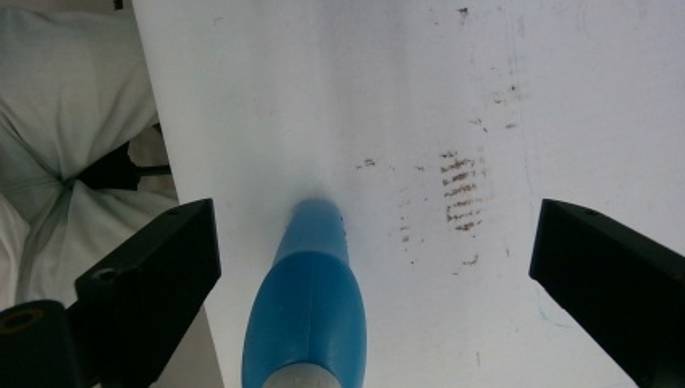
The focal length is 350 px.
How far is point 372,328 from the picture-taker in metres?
0.321

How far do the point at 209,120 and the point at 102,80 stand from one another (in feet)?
0.666

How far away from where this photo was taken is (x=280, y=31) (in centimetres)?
27.7

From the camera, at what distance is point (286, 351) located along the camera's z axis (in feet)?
0.425

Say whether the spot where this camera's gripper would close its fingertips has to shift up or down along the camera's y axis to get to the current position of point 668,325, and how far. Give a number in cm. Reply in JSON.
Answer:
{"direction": "down", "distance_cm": 1.7}

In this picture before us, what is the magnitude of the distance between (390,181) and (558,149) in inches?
5.95

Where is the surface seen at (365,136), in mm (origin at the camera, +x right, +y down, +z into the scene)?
(20, -47, 294)

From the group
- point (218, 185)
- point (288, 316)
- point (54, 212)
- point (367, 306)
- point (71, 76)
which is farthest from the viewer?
point (54, 212)

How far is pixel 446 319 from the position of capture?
324 millimetres

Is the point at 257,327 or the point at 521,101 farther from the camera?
the point at 521,101

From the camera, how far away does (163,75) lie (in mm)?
277

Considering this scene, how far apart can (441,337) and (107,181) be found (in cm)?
48.6

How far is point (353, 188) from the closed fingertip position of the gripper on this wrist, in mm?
188

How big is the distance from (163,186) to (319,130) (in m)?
0.712

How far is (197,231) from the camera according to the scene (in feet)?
0.285

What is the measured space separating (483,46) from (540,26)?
5.0 centimetres

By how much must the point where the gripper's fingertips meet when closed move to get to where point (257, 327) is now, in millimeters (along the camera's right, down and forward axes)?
(-43, 48, 30)

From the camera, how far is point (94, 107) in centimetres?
40.1

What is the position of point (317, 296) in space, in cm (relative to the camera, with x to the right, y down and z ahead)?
(-1.0, 4.3, 14.5)

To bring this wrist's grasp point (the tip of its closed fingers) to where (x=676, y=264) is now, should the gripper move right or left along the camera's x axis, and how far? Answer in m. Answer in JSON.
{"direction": "right", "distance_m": 0.053}

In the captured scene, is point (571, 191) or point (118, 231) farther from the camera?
point (118, 231)

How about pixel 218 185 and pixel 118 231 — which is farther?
pixel 118 231

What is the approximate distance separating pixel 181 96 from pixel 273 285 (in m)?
0.201

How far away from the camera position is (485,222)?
1.023 ft

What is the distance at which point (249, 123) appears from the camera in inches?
11.28

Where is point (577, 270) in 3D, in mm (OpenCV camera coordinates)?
(56, 18, 82)

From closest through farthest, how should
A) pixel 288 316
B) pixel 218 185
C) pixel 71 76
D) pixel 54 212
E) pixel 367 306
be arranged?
pixel 288 316 < pixel 218 185 < pixel 367 306 < pixel 71 76 < pixel 54 212
